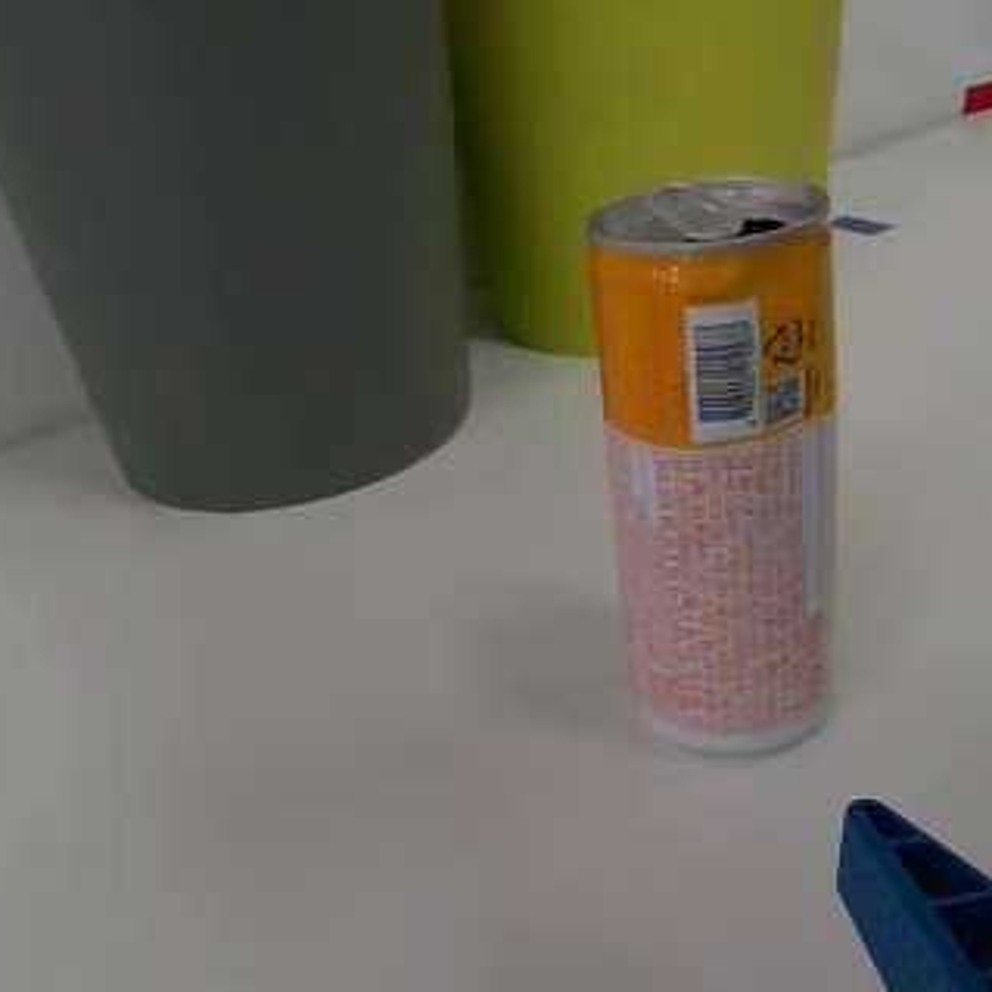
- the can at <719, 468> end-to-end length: 13 cm
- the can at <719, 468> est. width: 5 cm
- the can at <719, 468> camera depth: 26 cm
